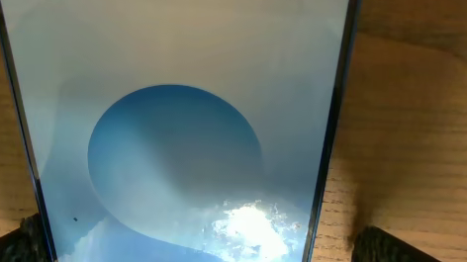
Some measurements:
Please state the horizontal and vertical adjustment that aligns the gripper's axis with the phone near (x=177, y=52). Answer in inches. Reply in plain English.
=> 0.2 in to the left and 2.3 in up, roughly.
